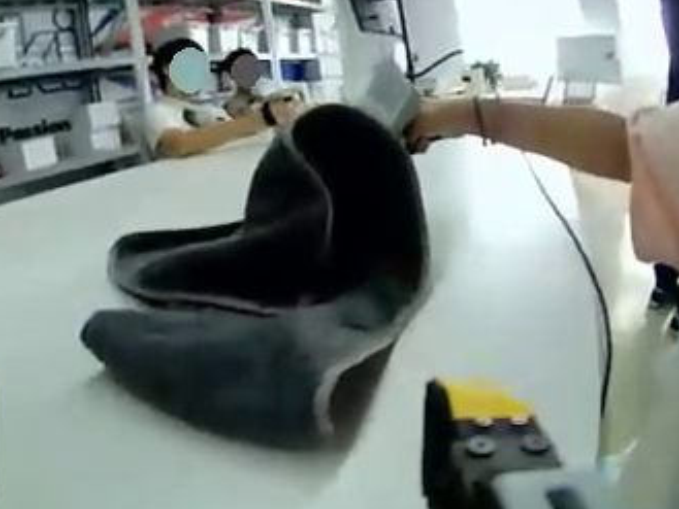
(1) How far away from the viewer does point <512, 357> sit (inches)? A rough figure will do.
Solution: 11 in
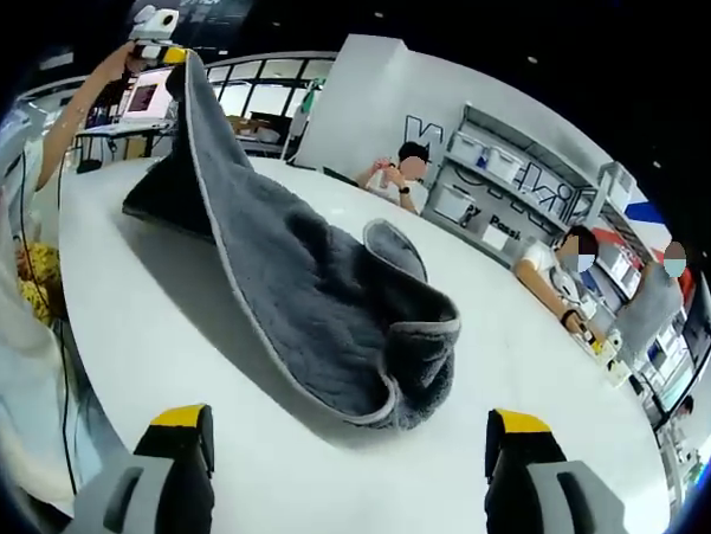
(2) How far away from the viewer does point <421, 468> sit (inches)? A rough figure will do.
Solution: 5 in
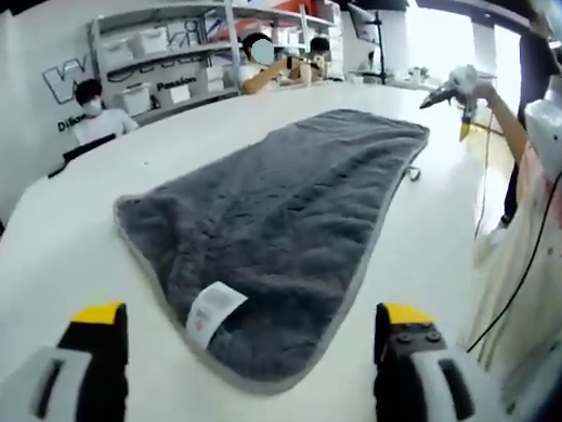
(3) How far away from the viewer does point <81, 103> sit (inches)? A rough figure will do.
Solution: 41 in
